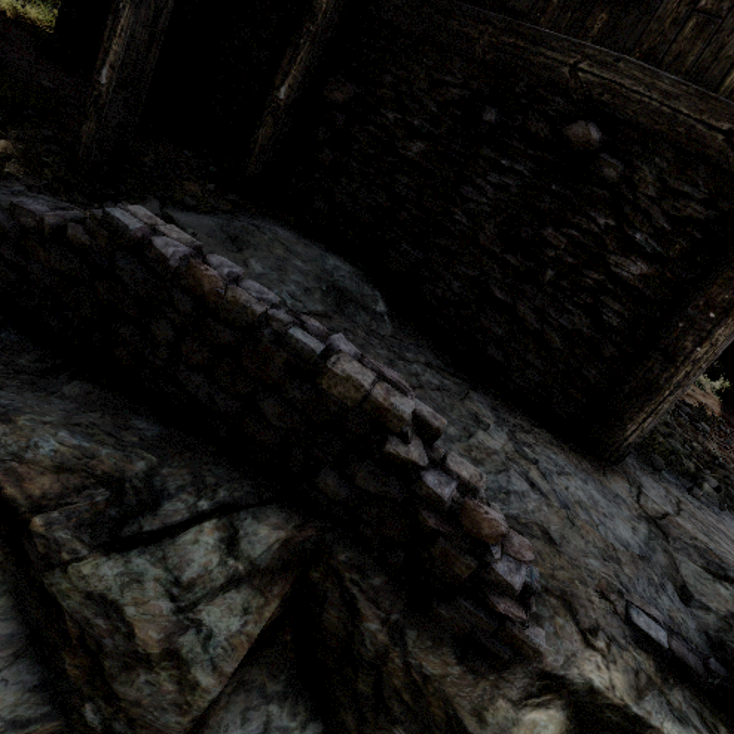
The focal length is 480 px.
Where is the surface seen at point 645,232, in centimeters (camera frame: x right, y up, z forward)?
(239, 118, 425)

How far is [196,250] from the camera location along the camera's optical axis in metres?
2.37

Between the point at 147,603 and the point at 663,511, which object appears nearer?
the point at 147,603

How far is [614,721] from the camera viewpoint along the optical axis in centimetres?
258

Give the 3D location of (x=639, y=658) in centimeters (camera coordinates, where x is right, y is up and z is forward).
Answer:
(150, -161, 288)

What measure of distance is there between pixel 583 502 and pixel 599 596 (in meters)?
0.93

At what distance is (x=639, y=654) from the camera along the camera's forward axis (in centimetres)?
291

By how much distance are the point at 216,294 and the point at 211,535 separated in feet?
3.56

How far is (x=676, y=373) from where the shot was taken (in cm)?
421

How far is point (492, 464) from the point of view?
12.1ft

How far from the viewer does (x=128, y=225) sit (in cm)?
220

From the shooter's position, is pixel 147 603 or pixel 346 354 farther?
pixel 346 354

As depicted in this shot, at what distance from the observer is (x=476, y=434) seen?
3.92m

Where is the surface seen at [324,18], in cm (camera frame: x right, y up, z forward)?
(-48, 383, 496)

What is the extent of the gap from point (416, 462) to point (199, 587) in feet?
3.41

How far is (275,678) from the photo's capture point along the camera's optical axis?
2450mm

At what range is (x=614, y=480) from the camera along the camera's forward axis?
4398 millimetres

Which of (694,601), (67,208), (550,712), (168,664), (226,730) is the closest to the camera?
(168,664)

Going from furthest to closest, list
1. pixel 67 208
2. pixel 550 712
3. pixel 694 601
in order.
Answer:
1. pixel 694 601
2. pixel 67 208
3. pixel 550 712

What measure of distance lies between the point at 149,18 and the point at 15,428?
370cm

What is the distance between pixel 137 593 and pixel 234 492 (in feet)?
1.99

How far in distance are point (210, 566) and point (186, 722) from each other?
512mm

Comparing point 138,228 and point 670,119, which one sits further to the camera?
point 670,119
